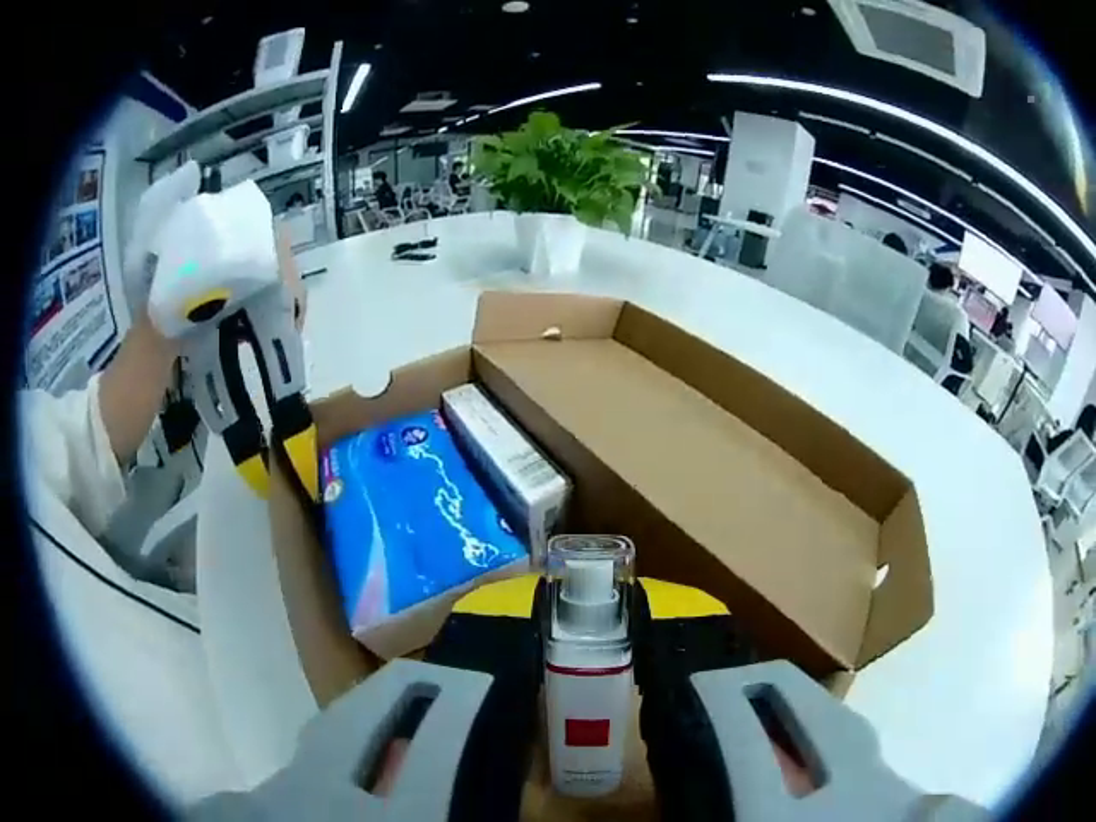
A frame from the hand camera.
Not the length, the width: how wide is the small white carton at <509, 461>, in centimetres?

roughly 3.5 centimetres

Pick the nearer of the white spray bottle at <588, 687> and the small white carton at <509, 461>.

the white spray bottle

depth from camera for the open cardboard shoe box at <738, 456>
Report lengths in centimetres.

roughly 21.1 centimetres

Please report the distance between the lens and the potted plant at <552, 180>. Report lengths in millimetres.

roughly 536 millimetres

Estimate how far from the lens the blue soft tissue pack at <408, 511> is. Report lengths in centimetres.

roughly 17.3 centimetres

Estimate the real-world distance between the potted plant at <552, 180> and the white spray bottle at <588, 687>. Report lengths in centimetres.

roughly 67.3 centimetres

